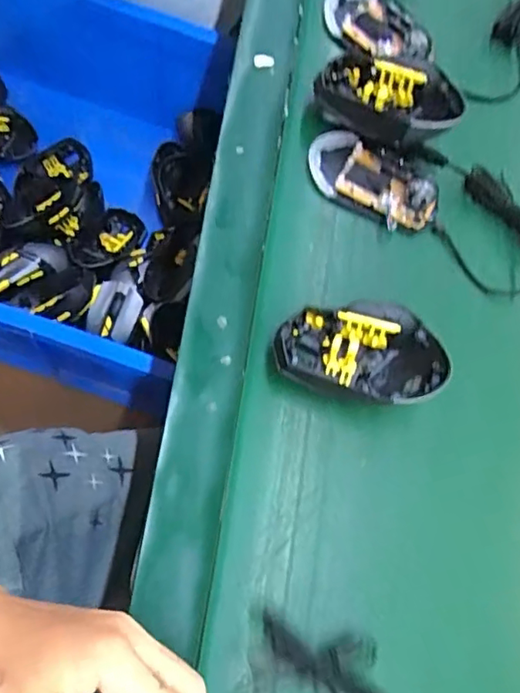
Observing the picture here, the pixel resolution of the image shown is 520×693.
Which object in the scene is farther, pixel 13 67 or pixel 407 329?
pixel 13 67

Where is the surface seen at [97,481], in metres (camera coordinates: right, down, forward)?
(-0.149, 0.124, 0.490)

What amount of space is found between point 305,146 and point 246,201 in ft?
0.241

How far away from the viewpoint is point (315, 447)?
0.409m

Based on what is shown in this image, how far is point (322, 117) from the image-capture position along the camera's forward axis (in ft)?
1.662

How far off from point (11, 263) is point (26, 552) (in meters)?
0.386

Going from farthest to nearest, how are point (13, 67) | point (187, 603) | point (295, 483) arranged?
point (13, 67)
point (295, 483)
point (187, 603)

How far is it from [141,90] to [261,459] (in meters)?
0.648

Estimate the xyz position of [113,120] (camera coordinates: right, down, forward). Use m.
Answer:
(-0.224, -0.333, 0.891)

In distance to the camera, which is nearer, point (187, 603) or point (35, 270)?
point (187, 603)

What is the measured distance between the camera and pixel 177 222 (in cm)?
78.3

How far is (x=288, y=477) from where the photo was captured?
0.398 metres

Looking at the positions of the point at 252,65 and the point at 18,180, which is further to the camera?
the point at 18,180

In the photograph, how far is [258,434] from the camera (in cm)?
40.8

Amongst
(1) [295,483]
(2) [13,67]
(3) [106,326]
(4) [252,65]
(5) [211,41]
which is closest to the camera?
(1) [295,483]

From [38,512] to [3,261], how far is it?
36.7 cm

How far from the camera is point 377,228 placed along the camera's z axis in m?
0.484

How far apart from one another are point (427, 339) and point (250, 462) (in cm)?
15.3

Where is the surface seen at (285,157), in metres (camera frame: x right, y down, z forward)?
(0.019, -0.153, 0.495)

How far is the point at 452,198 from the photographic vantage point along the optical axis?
49.4 centimetres

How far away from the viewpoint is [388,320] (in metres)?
0.410

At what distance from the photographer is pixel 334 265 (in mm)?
468

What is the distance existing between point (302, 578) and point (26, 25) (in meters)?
0.808
